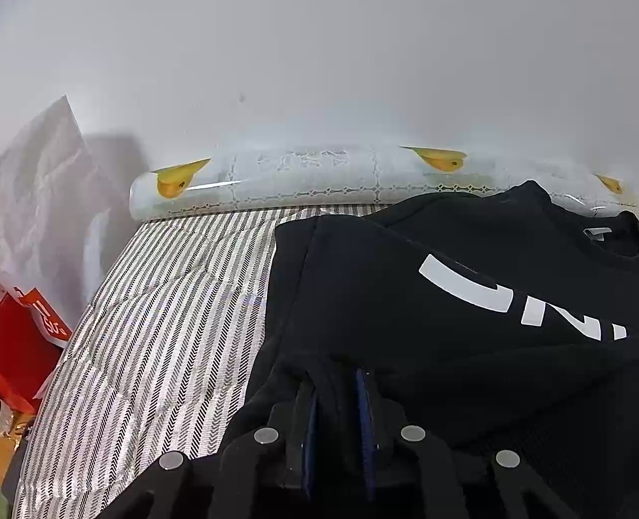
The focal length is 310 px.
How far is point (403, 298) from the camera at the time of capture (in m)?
0.144

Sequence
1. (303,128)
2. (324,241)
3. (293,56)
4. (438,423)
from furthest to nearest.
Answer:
(303,128) > (293,56) > (324,241) > (438,423)

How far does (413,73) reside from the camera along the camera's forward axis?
0.244 m

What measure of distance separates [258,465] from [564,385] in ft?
0.461

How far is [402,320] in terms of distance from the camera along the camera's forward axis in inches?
5.39

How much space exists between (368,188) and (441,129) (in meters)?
0.111

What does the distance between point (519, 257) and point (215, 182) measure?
0.246 m

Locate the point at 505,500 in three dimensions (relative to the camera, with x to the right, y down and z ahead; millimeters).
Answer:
(40, 52, 42)

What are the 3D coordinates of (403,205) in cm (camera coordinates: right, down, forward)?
(6.3, -4.2, 22.6)

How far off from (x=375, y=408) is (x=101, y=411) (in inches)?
5.93

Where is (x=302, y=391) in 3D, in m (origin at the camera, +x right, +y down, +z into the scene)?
(-0.006, 0.044, 0.098)

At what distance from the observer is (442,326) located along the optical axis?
0.136m

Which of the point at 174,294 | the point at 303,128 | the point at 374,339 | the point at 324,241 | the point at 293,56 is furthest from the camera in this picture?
the point at 303,128

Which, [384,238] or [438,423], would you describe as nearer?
[438,423]

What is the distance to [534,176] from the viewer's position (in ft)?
0.821

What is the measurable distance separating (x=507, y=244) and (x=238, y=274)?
0.617ft

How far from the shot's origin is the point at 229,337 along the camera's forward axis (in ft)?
0.534

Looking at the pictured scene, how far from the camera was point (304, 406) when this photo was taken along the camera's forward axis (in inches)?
3.46

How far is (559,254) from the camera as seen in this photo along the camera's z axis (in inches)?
7.06

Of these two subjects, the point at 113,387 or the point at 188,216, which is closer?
the point at 113,387

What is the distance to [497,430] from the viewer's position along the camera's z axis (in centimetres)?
10.1

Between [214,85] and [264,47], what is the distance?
0.198 ft

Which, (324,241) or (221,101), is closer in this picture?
(324,241)
